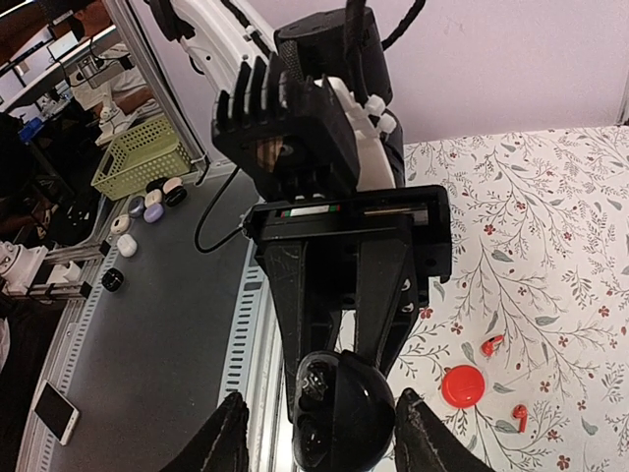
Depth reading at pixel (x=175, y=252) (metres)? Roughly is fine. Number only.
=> 0.59
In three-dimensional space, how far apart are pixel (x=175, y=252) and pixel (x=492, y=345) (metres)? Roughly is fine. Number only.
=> 0.54
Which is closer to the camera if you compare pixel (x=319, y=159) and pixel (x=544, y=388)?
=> pixel (x=319, y=159)
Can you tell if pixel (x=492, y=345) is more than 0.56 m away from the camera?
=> no
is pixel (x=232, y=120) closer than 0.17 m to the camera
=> yes
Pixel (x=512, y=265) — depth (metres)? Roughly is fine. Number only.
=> 0.40
